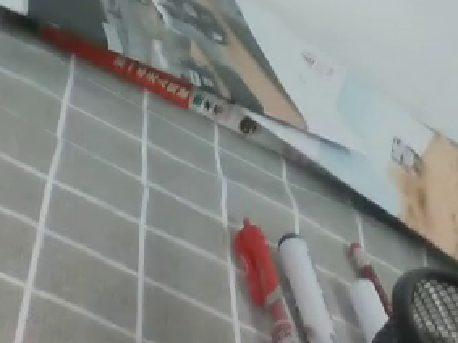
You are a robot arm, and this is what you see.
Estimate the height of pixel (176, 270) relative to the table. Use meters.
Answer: approximately 0.000 metres
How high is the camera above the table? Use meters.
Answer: approximately 0.228 metres
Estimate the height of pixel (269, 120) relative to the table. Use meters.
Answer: approximately 0.019 metres
